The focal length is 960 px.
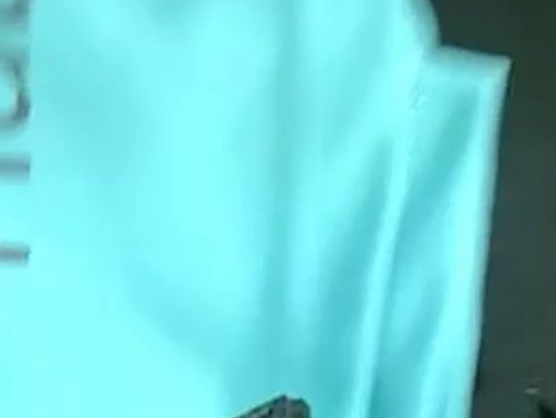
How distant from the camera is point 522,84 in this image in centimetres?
19.2

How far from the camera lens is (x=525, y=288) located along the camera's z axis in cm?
18.5

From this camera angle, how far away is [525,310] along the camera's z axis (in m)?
0.18

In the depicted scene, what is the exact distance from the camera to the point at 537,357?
0.594 ft

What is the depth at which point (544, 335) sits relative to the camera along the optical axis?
184 millimetres

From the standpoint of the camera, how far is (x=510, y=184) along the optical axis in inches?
7.37

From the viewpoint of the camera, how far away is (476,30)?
193mm
